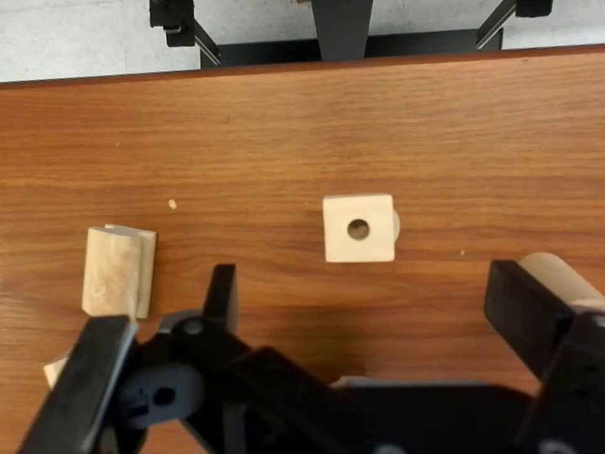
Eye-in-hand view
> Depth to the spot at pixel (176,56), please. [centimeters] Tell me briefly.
The camera sees the spot at pixel (176,56) at a depth of 103.9 cm.
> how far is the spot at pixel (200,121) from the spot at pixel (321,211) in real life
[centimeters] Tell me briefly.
Between the spot at pixel (321,211) and the spot at pixel (200,121), the distance is 8.8 cm.
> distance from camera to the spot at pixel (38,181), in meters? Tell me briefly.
The distance from the camera to the spot at pixel (38,181) is 0.281 m.
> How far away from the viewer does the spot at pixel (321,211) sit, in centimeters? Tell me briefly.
Along the camera's viewing axis, the spot at pixel (321,211) is 26.7 cm out.
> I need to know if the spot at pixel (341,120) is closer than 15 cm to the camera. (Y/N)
N.
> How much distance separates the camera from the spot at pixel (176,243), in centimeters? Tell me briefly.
The camera sees the spot at pixel (176,243) at a depth of 27.6 cm.
